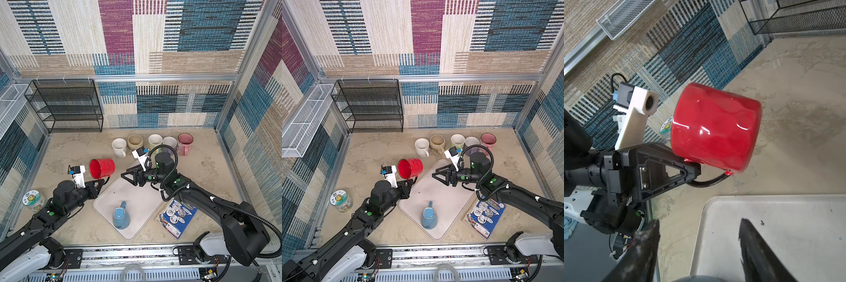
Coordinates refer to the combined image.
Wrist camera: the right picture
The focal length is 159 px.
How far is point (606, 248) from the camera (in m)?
0.486
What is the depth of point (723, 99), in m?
0.162
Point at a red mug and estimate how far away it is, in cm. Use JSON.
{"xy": [715, 127], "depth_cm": 15.6}
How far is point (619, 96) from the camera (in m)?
0.213
